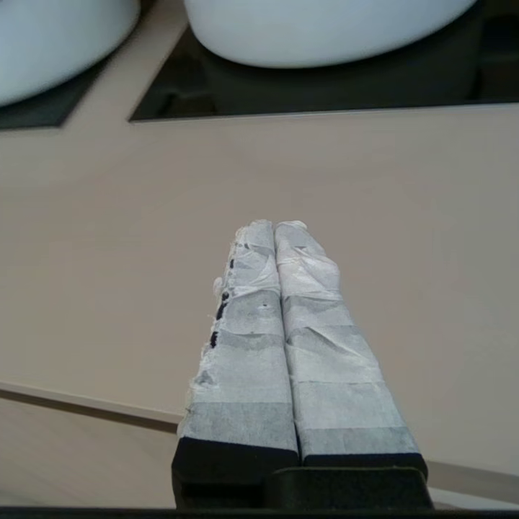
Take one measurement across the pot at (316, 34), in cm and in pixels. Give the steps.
Physical size ~ 22.7 cm
Endpoints: (194, 34), (429, 34)
Size in the image = 429 - 194 = 235 px
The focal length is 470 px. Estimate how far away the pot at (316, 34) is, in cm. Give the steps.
Depth = focal length * physical size / size in the image = 470 * 22.7 / 235 = 45.4 cm
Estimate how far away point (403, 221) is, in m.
0.310
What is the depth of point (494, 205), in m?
0.300
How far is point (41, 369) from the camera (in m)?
0.305
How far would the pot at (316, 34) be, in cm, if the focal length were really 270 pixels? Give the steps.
Depth = focal length * physical size / size in the image = 270 * 22.7 / 235 = 26.1 cm
